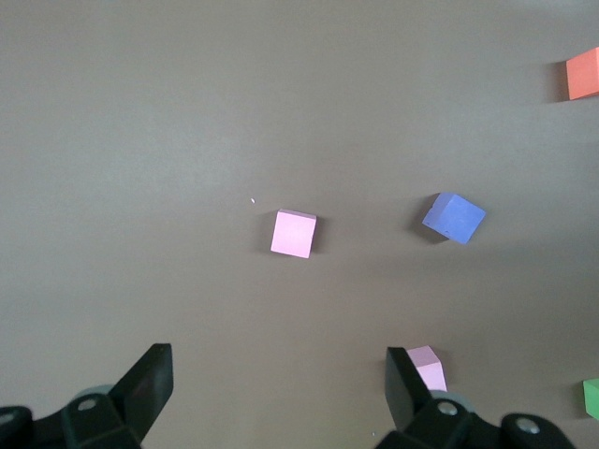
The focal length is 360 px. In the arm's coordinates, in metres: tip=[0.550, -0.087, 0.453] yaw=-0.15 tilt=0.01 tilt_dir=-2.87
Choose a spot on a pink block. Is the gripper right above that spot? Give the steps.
Pink block: pixel (294, 226)
Going straight down, the gripper lands at: (298, 244)
Gap right in the image ≈ -0.006 m
Gap up in the image ≈ 0.028 m
Image right, in the arm's axes = (cos(yaw), sin(yaw)) = (cos(-0.15), sin(-0.15)) = (0.989, -0.149)
Image up, in the arm's axes = (-sin(yaw), cos(yaw)) = (0.149, 0.989)
Move = gap right * image right + gap up * image up = -0.006 * (0.989, -0.149) + 0.028 * (0.149, 0.989) = (-0.002, 0.029) m
Goal = tip + move = (0.550, -0.087) + (-0.002, 0.029) = (0.548, -0.058) m
Distance to move = sqrt((-0.002)^2 + 0.029^2) = 0.029 m
Lined up (within 0.02 m)? 0.029 >= 0.02, so no
